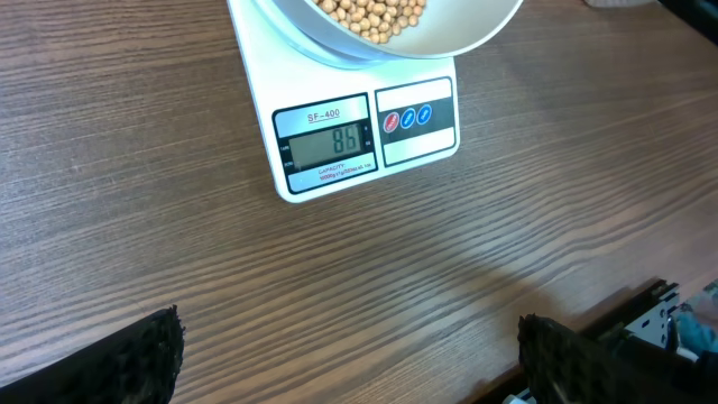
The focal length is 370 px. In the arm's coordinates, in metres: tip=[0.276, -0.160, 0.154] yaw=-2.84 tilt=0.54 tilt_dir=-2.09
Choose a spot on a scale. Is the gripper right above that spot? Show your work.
Scale: pixel (357, 116)
Going straight down, the gripper lands at: (258, 229)
Offset right in the image ≈ 0.064 m
Offset up in the image ≈ 0.077 m
Image right, in the arm's axes = (cos(yaw), sin(yaw)) = (cos(-2.84), sin(-2.84)) = (-0.955, -0.297)
Image up, in the arm's axes = (-sin(yaw), cos(yaw)) = (0.297, -0.955)
Move = offset right × image right + offset up × image up = 0.064 × (-0.955, -0.297) + 0.077 × (0.297, -0.955) = (-0.038, -0.093) m
New position = tip + move = (0.276, -0.160) + (-0.038, -0.093) = (0.238, -0.253) m
Length of the move = √((-0.038)² + (-0.093)²) = 0.100 m
Lined up (within 0.02 m)? 0.100 ≥ 0.02, so no
